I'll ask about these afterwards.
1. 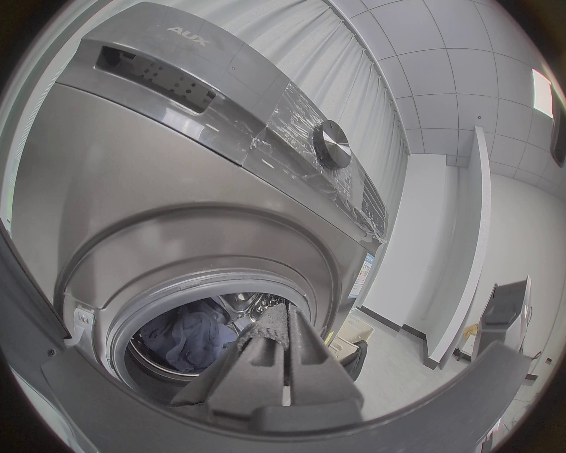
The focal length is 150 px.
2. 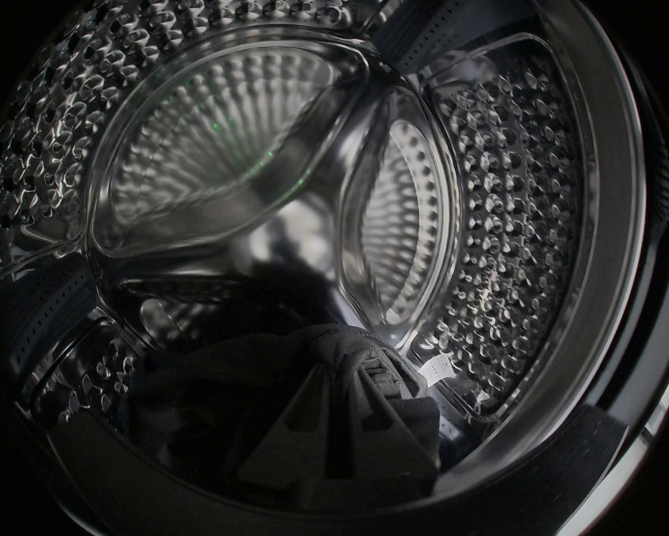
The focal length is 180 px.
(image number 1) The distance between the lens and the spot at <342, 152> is 16.2 centimetres.
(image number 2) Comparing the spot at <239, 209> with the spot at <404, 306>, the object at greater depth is the spot at <404, 306>.
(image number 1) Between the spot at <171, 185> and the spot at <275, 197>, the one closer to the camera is the spot at <171, 185>.
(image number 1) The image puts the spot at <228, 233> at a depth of 13.9 centimetres.
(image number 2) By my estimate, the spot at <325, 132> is 14.4 centimetres from the camera.
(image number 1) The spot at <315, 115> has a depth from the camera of 15.4 centimetres.
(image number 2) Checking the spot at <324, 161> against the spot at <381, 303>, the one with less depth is the spot at <324, 161>.
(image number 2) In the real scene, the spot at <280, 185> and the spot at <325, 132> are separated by 6.8 centimetres, point to point.
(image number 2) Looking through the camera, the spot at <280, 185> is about 14.0 centimetres away.
